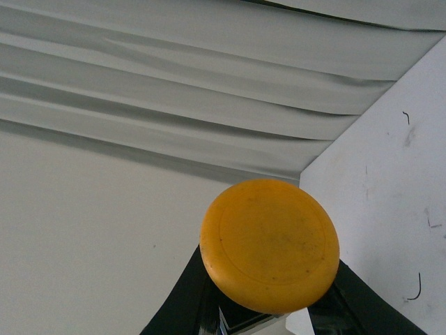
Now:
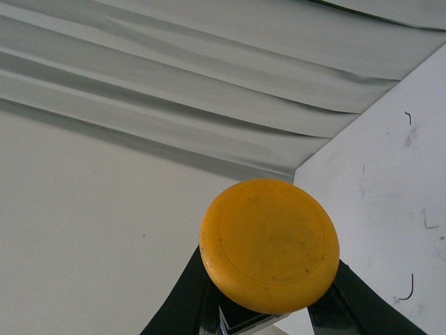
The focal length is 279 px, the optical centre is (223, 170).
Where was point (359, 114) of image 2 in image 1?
[358, 116]
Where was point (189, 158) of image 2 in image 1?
[195, 167]
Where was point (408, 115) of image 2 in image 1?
[406, 115]
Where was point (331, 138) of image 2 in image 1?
[333, 140]
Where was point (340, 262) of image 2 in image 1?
on the gripper
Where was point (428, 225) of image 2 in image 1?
[431, 223]
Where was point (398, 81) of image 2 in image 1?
[395, 81]
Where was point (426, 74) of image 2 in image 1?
[420, 74]
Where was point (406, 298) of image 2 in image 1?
[415, 298]
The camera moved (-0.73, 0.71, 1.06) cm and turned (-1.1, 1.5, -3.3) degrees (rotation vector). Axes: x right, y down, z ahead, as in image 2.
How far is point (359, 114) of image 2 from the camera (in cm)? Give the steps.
In image 1: (358, 116)
Lens distortion: small
Corrected for the turn = (358, 116) rotated by (1.1, -1.5, 3.3) degrees = (353, 119)
Shift in x = 353 − 359 = -6 px, too small to triangulate
Depth by eye ≈ 58.5 cm
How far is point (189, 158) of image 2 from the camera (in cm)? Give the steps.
In image 1: (195, 167)
Lens distortion: small
Corrected for the turn = (195, 167) rotated by (1.1, -1.5, 3.3) degrees = (188, 160)
Shift in y = 160 − 158 = 2 px, too small to triangulate
Depth by eye ≈ 87.9 cm
